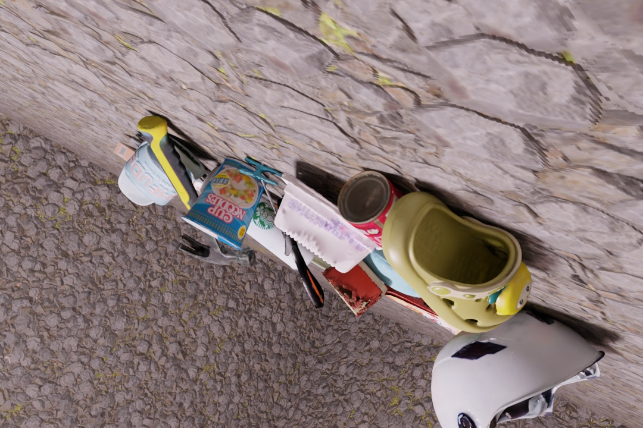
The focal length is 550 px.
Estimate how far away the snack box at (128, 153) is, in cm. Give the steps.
Endpoints: (116, 144), (195, 181)
Actual size ≈ 17.0 cm
Apparent size = √((195 - 116)² + (181 - 144)²) = 87 px
Depth = focal length · actual size / apparent size = 550 · 17.0 / 87 = 107.5 cm
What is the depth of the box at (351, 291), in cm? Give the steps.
Endpoints: (328, 267), (365, 311)
Actual size ≈ 9.5 cm
Apparent size = √((365 - 328)² + (311 - 267)²) = 57 px
Depth = focal length · actual size / apparent size = 550 · 9.5 / 57 = 91.7 cm
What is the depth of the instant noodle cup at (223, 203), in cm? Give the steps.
Endpoints: (248, 166), (209, 235)
Actual size ≈ 11.4 cm
Apparent size = √((248 - 209)² + (235 - 166)²) = 79 px
Depth = focal length · actual size / apparent size = 550 · 11.4 / 79 = 79.4 cm
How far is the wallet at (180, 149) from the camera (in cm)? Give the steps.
Endpoints: (138, 134), (205, 176)
Actual size ≈ 14.3 cm
Apparent size = √((205 - 138)² + (176 - 134)²) = 79 px
Depth = focal length · actual size / apparent size = 550 · 14.3 / 79 = 99.6 cm
